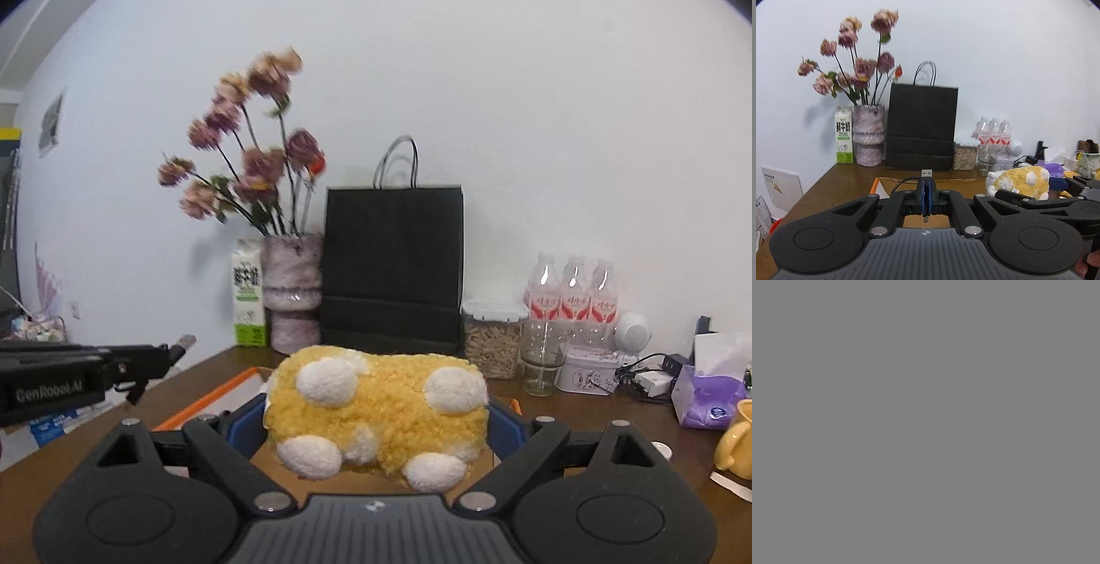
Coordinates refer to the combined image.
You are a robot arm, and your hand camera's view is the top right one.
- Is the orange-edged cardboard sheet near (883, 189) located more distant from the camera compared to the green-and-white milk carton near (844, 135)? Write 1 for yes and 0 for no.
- 0
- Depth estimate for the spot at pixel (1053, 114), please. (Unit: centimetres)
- Roughly 73.8 cm.
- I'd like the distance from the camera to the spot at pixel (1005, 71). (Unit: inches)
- 26.2 in or so.
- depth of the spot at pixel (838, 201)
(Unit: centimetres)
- 36.6 cm.
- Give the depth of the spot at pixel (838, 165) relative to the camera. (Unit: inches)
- Estimated at 22.9 in.
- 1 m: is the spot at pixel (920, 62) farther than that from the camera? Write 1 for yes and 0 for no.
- 0
